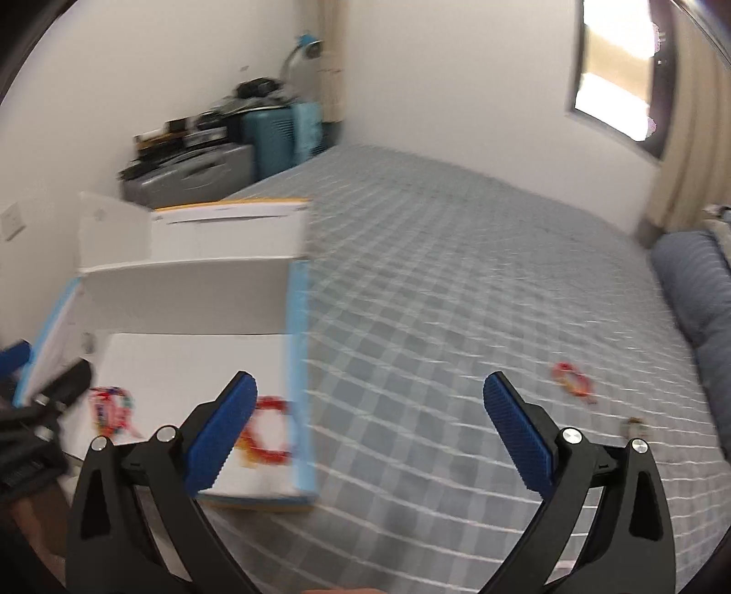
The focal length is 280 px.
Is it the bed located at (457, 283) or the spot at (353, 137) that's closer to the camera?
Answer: the bed located at (457, 283)
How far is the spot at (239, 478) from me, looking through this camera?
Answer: 212 millimetres
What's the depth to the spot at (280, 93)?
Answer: 858 millimetres
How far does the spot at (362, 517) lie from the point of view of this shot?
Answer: 201 millimetres
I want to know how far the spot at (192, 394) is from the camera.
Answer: 271 millimetres
